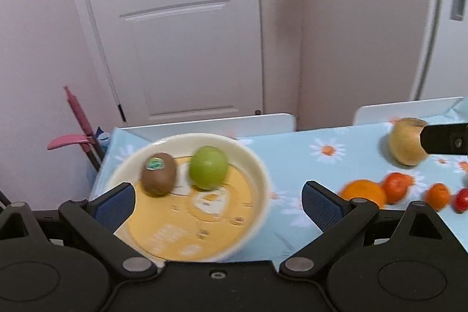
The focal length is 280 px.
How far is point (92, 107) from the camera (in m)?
1.235
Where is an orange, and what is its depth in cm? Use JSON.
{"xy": [366, 189], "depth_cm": 27.0}
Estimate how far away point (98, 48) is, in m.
1.212
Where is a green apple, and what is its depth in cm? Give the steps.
Location: (208, 166)
Edges: (201, 189), (215, 147)
Size in pixels = sqrt((215 - 201)^2 + (189 - 147)^2) = 44 px
Physical size: about 5.4 cm
Distance from the camera = focal length * physical size / size in pixels = 280 * 5.4 / 44 = 34.4 cm
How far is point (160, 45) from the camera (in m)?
1.231
